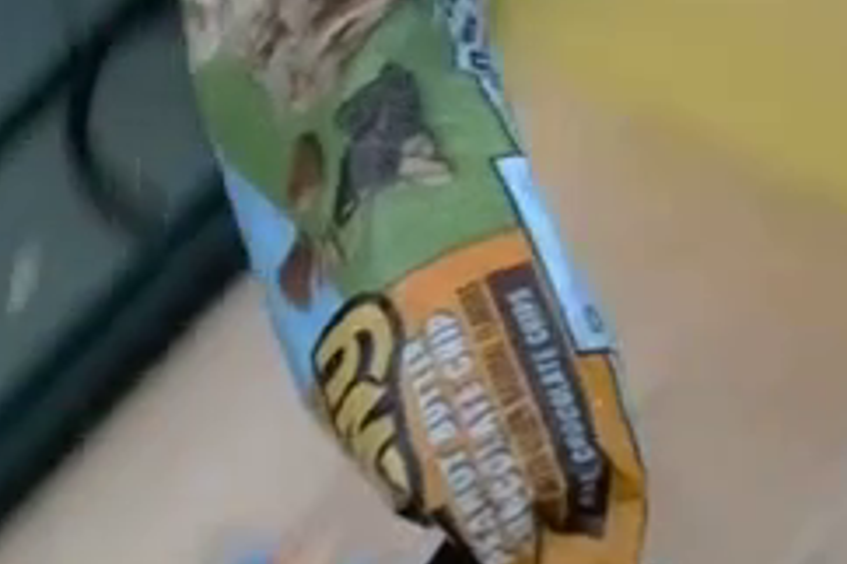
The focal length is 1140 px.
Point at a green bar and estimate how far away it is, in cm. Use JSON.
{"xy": [400, 201], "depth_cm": 9.7}
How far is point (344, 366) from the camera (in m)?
0.096
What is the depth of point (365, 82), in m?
0.103
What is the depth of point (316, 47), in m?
0.106
